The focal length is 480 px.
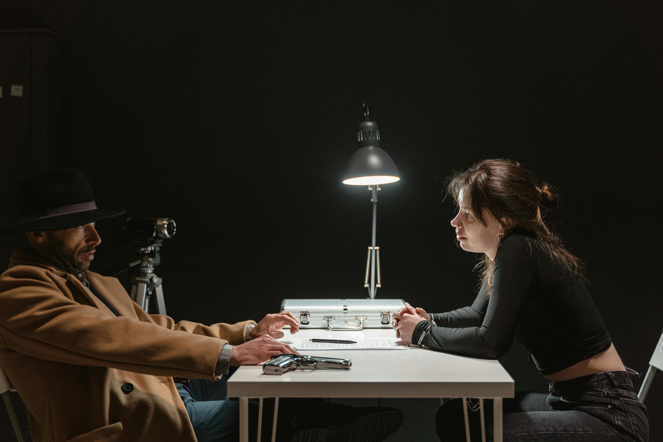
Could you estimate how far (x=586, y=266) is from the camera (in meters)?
2.74

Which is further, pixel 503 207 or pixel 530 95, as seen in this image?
pixel 530 95

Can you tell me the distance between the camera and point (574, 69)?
271 cm

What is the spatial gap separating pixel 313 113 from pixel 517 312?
174 cm

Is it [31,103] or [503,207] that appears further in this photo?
[31,103]

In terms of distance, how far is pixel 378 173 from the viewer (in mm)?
2150

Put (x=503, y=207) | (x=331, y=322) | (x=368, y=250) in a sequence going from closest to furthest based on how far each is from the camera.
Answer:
(x=503, y=207) < (x=331, y=322) < (x=368, y=250)

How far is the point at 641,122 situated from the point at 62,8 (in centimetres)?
333

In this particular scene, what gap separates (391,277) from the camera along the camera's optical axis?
2.79 metres

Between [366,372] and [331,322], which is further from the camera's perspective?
[331,322]

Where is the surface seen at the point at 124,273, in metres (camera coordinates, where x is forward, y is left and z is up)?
(2.82, 1.20, -0.31)

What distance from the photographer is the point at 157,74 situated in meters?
2.78

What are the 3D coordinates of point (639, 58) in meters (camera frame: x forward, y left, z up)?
(2.68, -1.71, 0.90)

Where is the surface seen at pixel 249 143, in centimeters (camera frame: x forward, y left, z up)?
(278, 47, 45)

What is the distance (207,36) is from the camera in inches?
109

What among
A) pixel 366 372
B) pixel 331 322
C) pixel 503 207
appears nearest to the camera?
pixel 366 372

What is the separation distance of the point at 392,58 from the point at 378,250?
3.59 ft

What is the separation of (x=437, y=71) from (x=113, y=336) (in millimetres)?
2191

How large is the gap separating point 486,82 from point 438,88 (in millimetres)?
271

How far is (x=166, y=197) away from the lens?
278cm

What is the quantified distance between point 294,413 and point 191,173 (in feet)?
5.34

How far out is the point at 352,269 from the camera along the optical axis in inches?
110

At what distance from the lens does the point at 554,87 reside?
272 centimetres
